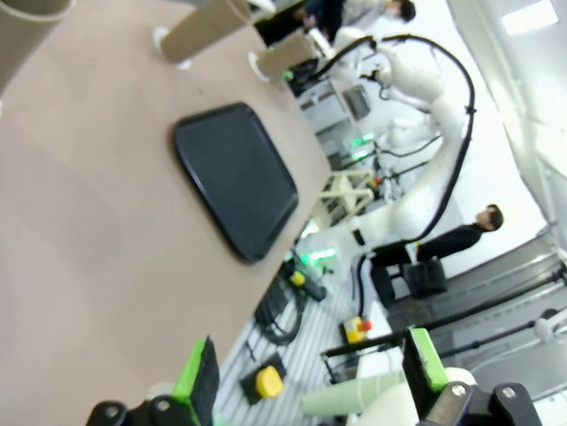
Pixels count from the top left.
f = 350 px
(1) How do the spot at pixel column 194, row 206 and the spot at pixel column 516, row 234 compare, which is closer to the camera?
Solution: spot at pixel column 194, row 206
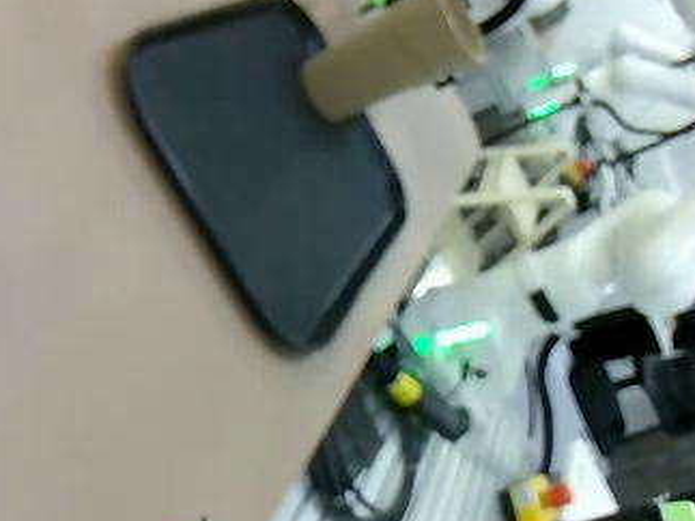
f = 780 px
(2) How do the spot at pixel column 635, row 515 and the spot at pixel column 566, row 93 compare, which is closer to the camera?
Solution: spot at pixel column 635, row 515
